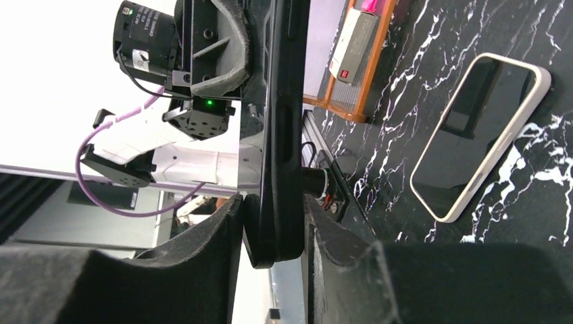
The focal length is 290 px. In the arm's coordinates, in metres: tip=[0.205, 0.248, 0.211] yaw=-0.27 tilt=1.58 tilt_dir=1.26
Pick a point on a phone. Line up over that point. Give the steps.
Phone: pixel (502, 89)
Where the gripper would land: (563, 244)
Gap right in the picture ≈ 0.041 m, after correcting for the viewing angle (in raw pixels, the point is left of the landing spot)
Gap up in the picture ≈ 0.115 m
Picture right, in the arm's axes = (cos(yaw), sin(yaw)) = (cos(-0.27), sin(-0.27)) = (0.964, -0.267)
Picture up, in the arm's axes = (-sin(yaw), cos(yaw)) = (0.267, 0.964)
Move = gap right × picture right + gap up × picture up = 0.041 × (0.964, -0.267) + 0.115 × (0.267, 0.964) = (0.070, 0.100) m
Target = tip + move = (0.205, 0.248) + (0.070, 0.100) = (0.275, 0.348) m
Length of the move = √(0.070² + 0.100²) = 0.122 m
Lined up to begin with (within 0.02 m)? 0.122 ≥ 0.02, so no
